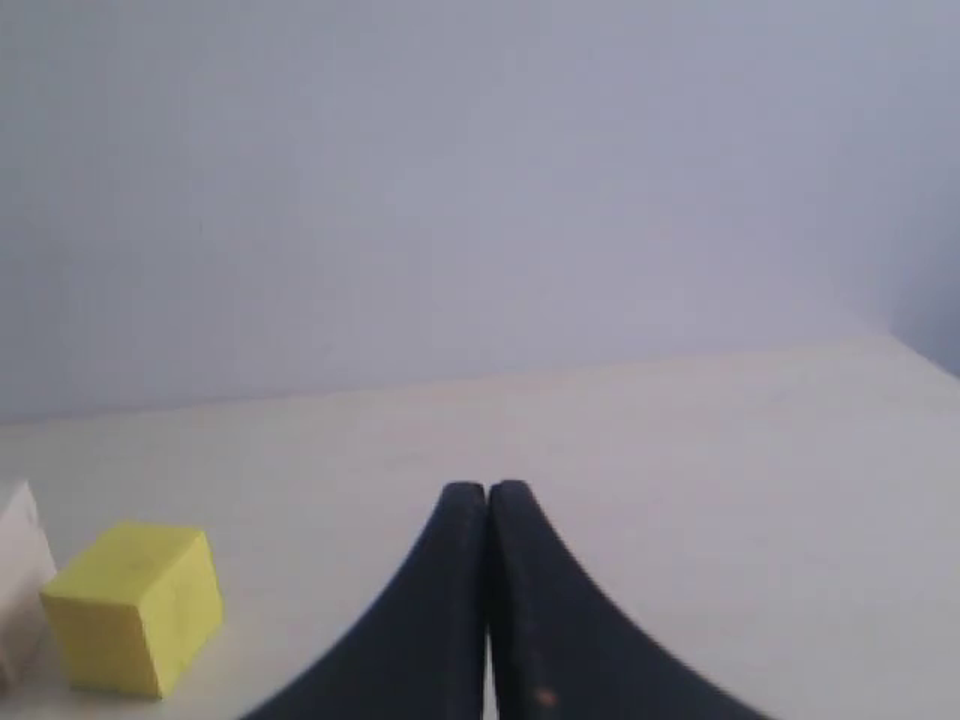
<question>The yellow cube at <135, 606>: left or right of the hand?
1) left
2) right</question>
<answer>1)</answer>
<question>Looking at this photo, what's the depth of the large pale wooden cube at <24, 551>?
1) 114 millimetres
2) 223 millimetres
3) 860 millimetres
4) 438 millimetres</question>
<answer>4)</answer>
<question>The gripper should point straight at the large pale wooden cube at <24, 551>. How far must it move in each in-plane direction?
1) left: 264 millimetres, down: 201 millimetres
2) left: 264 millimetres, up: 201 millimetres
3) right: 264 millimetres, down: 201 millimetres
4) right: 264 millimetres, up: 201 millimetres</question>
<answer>1)</answer>
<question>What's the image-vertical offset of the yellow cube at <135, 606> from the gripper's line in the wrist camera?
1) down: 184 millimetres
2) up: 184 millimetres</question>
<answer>1)</answer>
